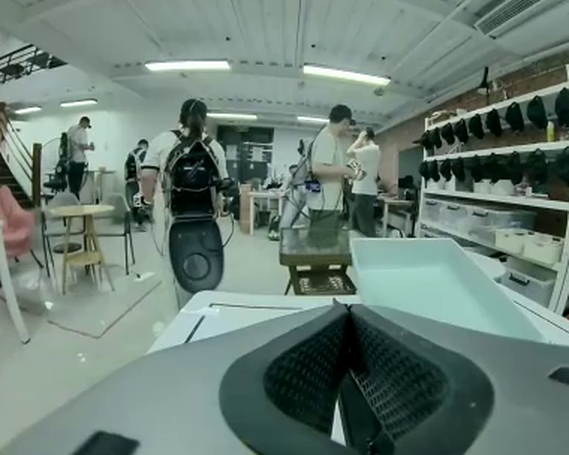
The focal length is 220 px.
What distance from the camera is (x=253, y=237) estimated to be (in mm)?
4466

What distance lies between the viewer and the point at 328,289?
1607 millimetres

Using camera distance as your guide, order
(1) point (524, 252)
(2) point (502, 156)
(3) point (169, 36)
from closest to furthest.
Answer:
(1) point (524, 252), (2) point (502, 156), (3) point (169, 36)

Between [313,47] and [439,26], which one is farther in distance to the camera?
[313,47]

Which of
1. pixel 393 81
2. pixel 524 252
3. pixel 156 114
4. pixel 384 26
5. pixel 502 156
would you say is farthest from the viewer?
pixel 156 114

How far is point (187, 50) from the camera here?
301.5 cm

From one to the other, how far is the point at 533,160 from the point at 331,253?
1715 mm

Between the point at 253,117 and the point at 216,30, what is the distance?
2520 millimetres

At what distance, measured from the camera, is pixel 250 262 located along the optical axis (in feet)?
10.699

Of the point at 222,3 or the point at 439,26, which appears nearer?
the point at 439,26

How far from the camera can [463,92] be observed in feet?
8.034

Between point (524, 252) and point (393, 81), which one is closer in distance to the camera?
point (524, 252)

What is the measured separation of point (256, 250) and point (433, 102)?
4.229 meters

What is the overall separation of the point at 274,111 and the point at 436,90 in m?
3.608

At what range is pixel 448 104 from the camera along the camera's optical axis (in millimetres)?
2879

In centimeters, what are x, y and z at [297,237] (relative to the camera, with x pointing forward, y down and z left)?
(163.6, 7.1, -8.8)

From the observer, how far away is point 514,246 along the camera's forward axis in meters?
1.215

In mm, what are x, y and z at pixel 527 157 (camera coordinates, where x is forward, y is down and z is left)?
(1075, -505, -1907)

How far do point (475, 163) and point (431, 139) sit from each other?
928 mm

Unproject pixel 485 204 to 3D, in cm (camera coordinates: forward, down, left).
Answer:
(179.5, -18.9, -213.1)

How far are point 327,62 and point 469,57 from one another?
2293 millimetres

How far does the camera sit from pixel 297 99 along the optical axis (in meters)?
4.747

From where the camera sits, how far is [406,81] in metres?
3.241
